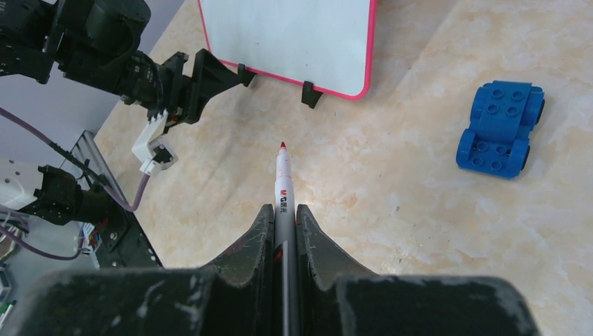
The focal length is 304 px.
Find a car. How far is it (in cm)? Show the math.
Pixel: (500, 126)
Endpoints: (485, 173), (515, 81)
Span in pixels = √((515 - 485)² + (173 - 81)²) = 97 px
Real span ≈ 9.1 cm
Depth = focal length × real span / span in pixels = 304 × 9.1 / 97 = 28.5 cm
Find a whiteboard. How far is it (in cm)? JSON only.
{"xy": [293, 34], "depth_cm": 40.3}
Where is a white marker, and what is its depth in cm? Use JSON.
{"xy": [283, 178], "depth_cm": 15.7}
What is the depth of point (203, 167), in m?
0.529
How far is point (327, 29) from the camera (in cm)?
36.3
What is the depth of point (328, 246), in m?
0.093
